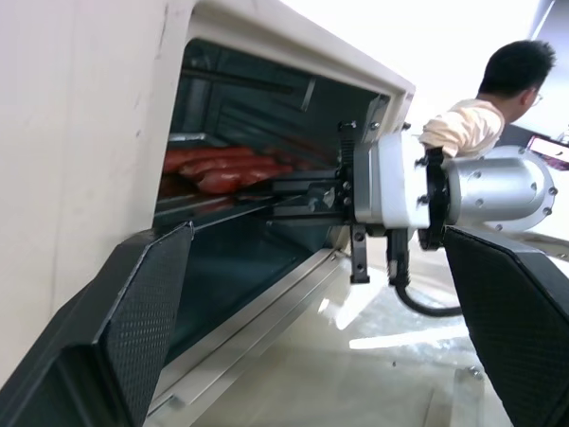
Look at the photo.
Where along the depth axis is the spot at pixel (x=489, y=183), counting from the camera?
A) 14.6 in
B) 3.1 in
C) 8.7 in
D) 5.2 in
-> C) 8.7 in
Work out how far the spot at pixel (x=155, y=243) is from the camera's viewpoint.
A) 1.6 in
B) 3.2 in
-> B) 3.2 in
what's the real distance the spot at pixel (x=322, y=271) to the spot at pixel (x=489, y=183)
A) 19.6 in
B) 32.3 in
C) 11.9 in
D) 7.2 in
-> D) 7.2 in
